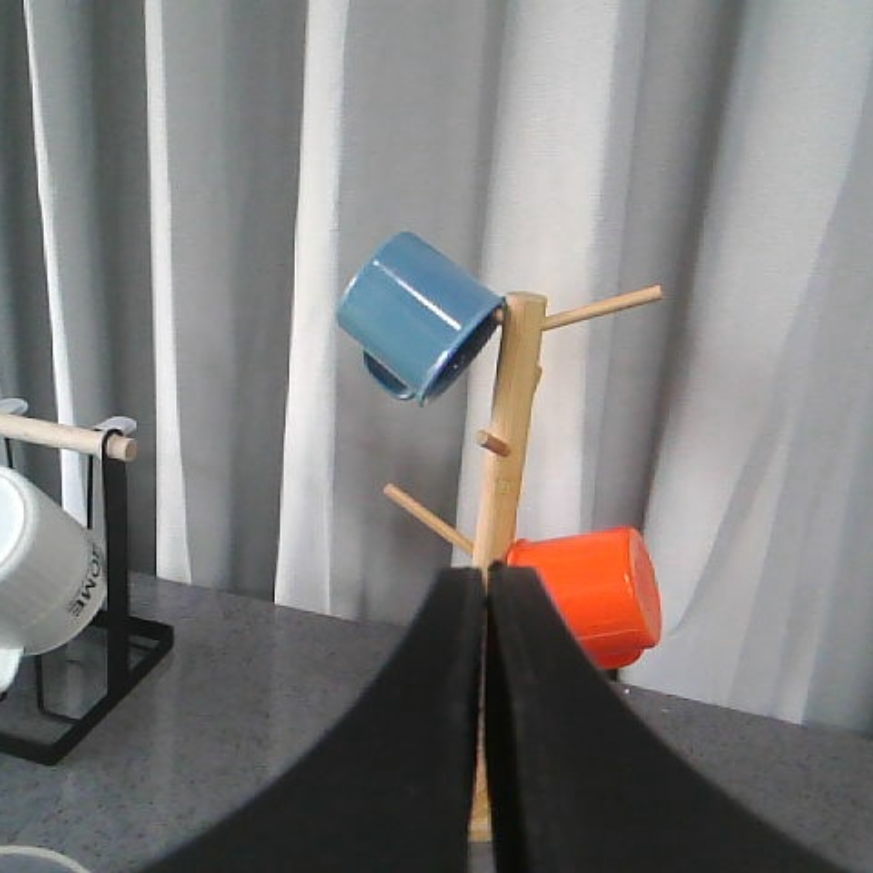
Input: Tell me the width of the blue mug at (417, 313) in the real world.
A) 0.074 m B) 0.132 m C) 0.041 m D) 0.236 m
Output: A) 0.074 m
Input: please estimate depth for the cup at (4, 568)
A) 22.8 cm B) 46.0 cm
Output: B) 46.0 cm
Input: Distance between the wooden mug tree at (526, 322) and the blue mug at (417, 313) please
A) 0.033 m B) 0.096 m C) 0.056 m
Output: C) 0.056 m
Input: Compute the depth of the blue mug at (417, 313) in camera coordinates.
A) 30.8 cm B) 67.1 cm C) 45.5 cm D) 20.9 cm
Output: C) 45.5 cm
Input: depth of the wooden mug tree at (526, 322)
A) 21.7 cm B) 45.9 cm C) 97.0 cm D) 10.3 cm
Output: B) 45.9 cm
